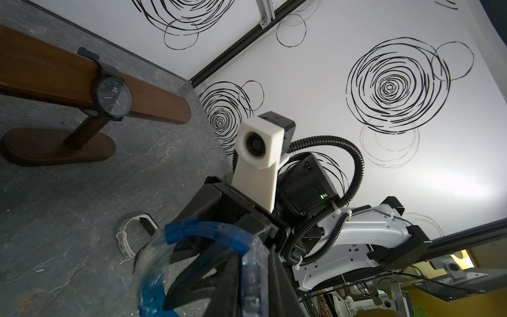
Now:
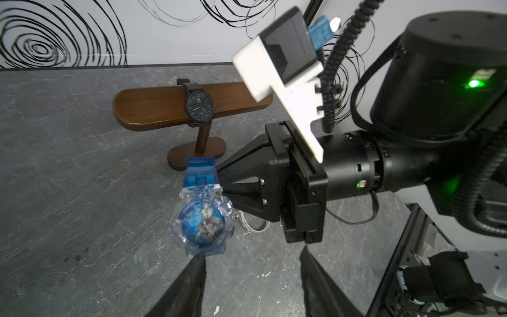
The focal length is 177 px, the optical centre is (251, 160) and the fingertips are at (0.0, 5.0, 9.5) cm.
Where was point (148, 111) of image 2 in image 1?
[26, 70]
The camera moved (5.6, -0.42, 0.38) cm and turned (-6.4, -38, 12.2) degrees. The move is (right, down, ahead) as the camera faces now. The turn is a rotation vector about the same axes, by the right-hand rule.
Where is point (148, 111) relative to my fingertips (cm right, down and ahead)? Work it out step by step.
Match in image 1: (26, 70)
Lens distortion: small
Without the rotation = (26, 70) rotated by (6.4, 38, -12.2) degrees = (195, 107)
Shift in x = 195 - 148 = 47 px
Pixels from centre = 195 - 251 = -56 px
Depth = (focal length * move right - pixels from centre * move ahead) / shift = (177 * 5.6 - (-56) * 0.38) / 47 = (991.2 - (-21.28)) / 47 = 1012.48 / 47 = 21.5 cm
Right of the camera: about -12.6 cm
Down from the camera: about -5.6 cm
Offset = (right, down, depth) - fingertips = (-12.6, -5.6, 21.5) - (0.0, 5.0, 9.5) = (-12.6, -10.6, 12.0) cm
If I closed now, would that point be between the fingertips? no
